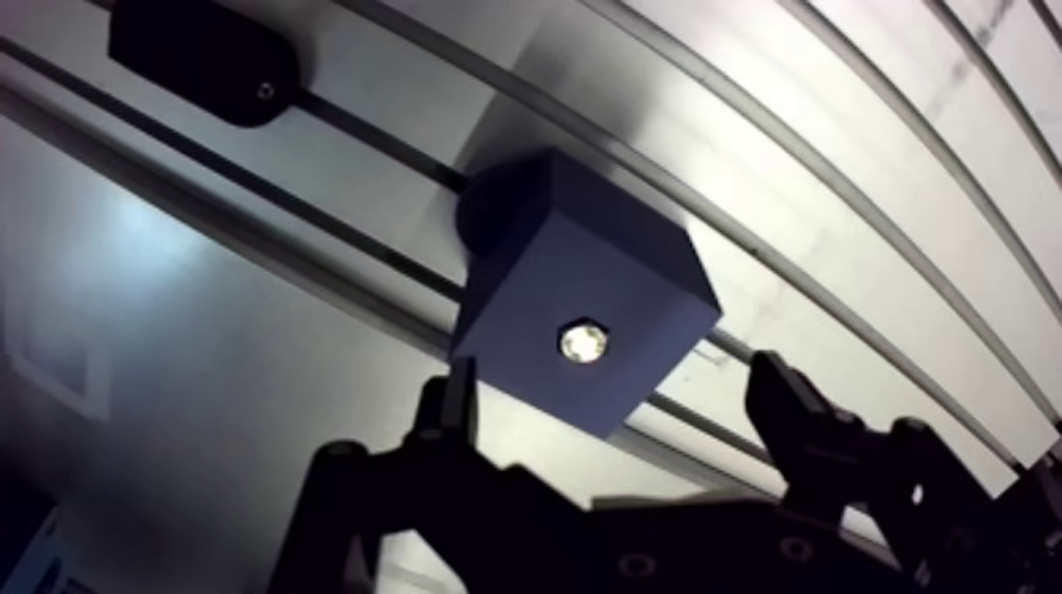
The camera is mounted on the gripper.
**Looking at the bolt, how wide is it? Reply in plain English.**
18 millimeters wide.

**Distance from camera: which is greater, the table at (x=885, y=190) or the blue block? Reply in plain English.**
The table, I'd say.

